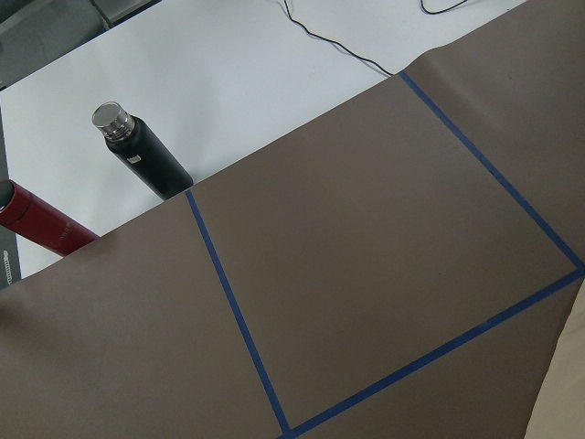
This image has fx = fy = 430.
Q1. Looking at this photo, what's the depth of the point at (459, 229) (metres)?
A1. 0.559

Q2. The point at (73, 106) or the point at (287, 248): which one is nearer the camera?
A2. point at (287, 248)

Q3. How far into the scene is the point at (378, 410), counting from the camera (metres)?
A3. 0.489

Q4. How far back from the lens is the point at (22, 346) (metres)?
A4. 0.639

